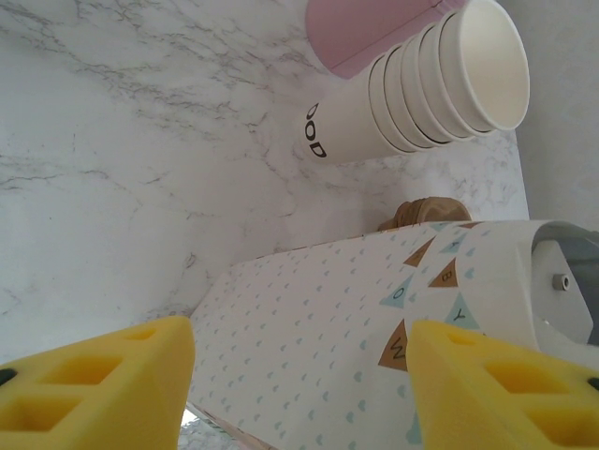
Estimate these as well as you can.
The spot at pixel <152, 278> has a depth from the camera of 285 mm.
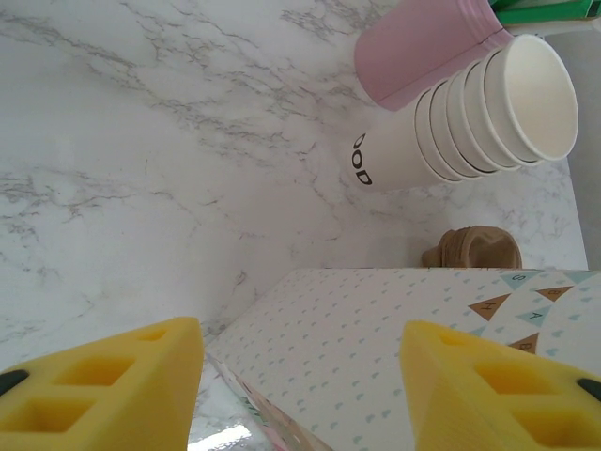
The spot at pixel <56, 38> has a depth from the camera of 275 mm.
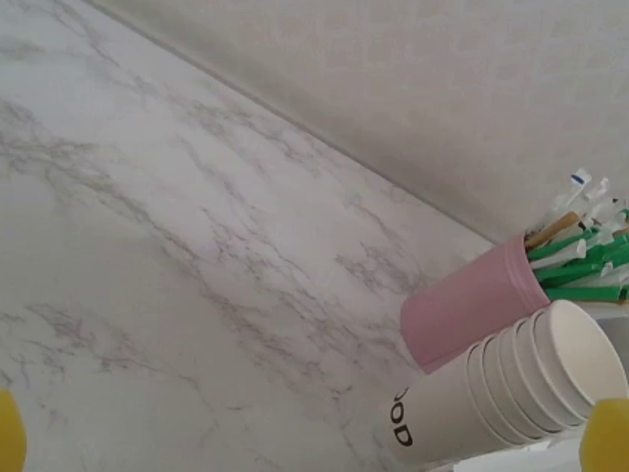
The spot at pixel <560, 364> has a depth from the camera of 393 mm.
